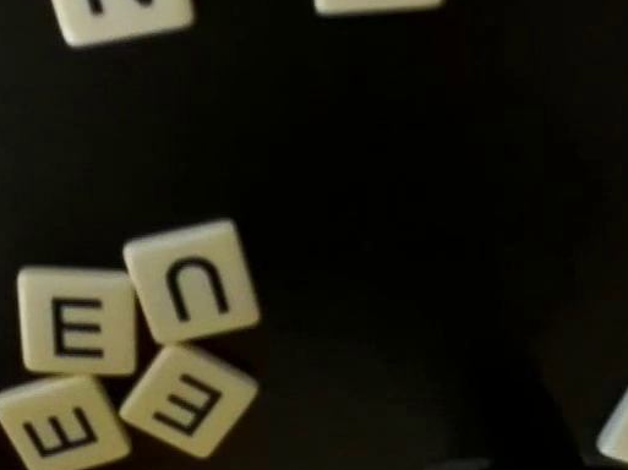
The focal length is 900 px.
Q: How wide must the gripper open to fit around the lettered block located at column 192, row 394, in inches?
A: 0.7 inches.
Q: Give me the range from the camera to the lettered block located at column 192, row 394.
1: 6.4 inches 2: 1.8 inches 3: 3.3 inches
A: 1
